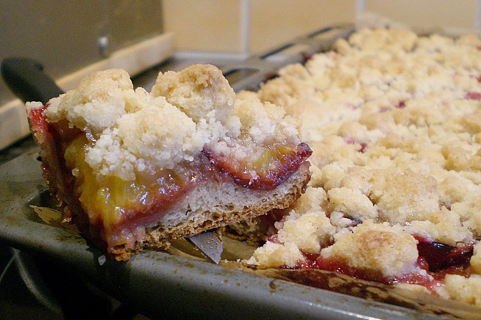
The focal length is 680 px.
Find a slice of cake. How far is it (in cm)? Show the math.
Position in the image: (165, 157)
Endpoints: (40, 155), (307, 157)
Size in pixels = sqrt((307 - 40)**2 + (157 - 155)**2) = 267 px
True size ~ 9.0 cm
Depth = focal length * true size / size in pixels = 680 * 9.0 / 267 = 22.9 cm
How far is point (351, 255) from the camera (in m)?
0.223
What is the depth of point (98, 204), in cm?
21.3
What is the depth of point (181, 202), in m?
0.229
